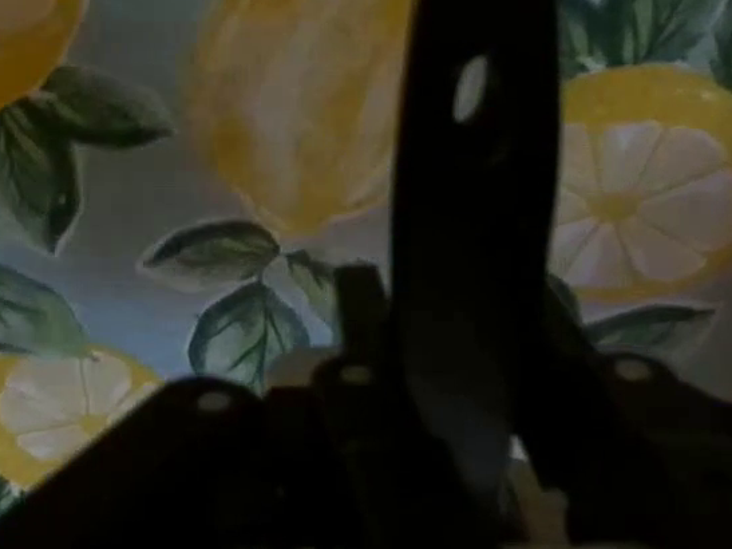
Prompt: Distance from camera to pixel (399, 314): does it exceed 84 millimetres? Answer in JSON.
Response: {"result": true}

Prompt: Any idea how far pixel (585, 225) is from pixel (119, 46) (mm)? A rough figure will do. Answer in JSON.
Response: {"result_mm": 135}

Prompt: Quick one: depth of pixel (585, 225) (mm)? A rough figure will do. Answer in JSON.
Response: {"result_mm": 277}

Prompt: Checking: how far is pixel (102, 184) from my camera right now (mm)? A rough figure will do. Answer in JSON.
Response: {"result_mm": 258}

